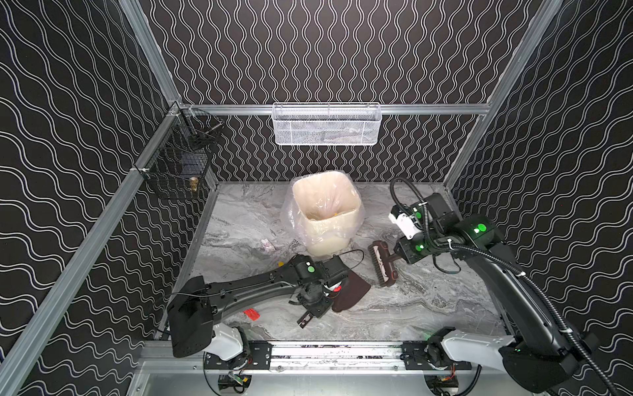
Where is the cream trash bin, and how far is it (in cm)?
(328, 203), 95.0 cm
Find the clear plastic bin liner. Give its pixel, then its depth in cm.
(324, 210), 96.1 cm
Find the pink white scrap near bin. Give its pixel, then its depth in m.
(268, 246), 0.997 m
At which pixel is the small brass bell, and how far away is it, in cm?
(194, 181), 82.9 cm
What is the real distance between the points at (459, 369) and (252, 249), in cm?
80.4
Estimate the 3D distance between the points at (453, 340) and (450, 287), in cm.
31.4
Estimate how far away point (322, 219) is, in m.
0.767
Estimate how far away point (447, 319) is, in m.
0.836
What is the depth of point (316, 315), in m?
0.658
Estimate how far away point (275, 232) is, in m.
1.050
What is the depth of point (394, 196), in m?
0.604
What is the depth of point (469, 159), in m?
1.108
